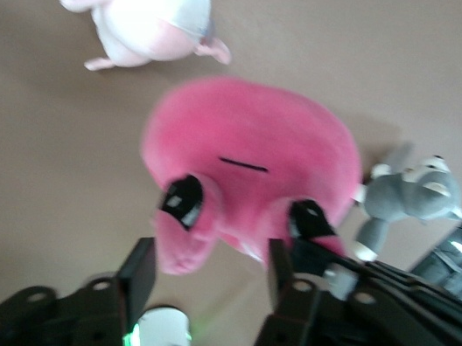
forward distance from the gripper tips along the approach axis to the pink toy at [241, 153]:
0.07 m
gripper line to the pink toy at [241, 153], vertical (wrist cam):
0.05 m up
